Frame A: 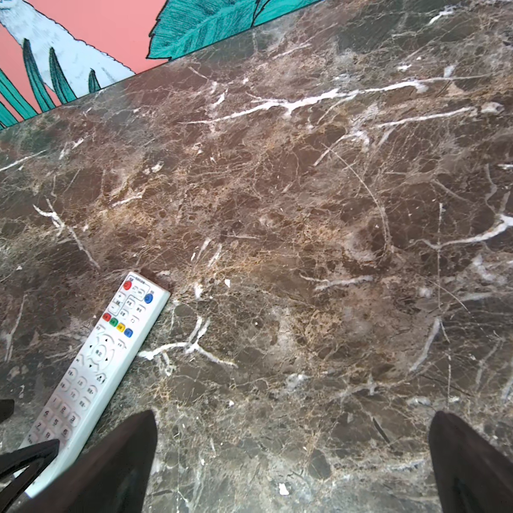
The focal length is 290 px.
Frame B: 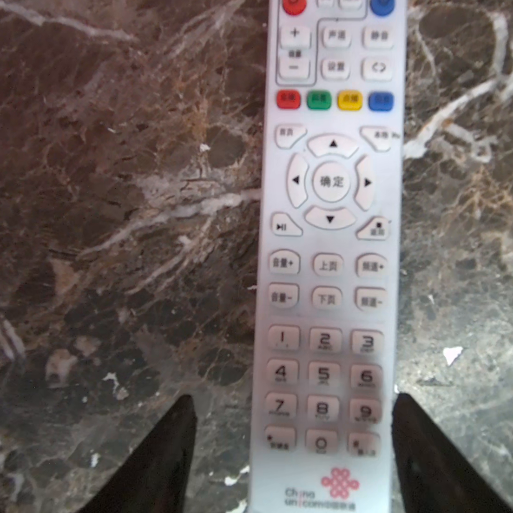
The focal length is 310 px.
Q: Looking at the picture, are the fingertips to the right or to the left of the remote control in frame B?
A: left
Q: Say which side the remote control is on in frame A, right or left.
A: left
